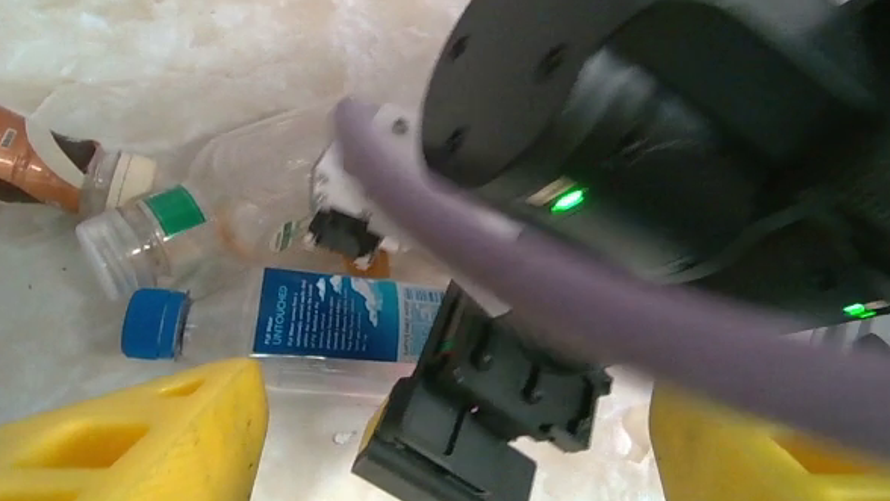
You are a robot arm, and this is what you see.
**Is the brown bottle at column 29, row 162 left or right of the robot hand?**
Left.

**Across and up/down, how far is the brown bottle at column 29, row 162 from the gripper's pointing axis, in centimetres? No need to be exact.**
20 cm to the left and 4 cm down.

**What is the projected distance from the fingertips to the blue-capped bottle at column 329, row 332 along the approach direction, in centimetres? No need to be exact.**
13 cm.

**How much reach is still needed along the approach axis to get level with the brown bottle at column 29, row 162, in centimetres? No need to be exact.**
17 cm.

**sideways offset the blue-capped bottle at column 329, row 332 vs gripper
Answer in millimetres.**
56 mm to the left.

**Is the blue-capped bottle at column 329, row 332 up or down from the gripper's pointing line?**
Down.

